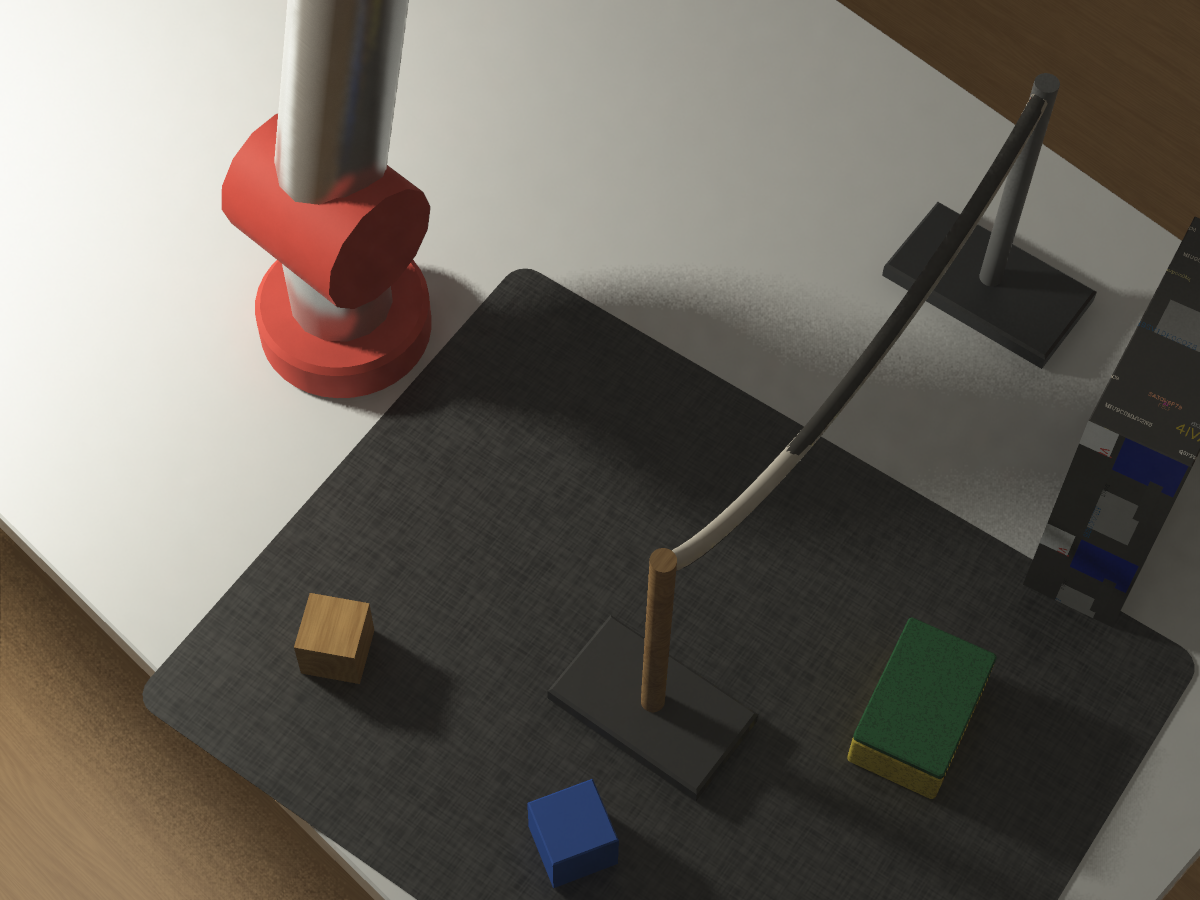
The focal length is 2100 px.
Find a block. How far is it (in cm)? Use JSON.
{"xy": [334, 638], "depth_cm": 126.1}
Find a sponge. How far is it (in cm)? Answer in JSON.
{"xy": [921, 708], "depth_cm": 124.0}
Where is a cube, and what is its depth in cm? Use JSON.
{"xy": [573, 833], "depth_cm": 119.7}
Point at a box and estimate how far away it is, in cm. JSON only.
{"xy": [1130, 454], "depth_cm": 115.9}
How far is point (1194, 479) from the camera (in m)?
1.367
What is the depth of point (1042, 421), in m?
1.388
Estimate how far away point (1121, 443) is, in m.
1.155
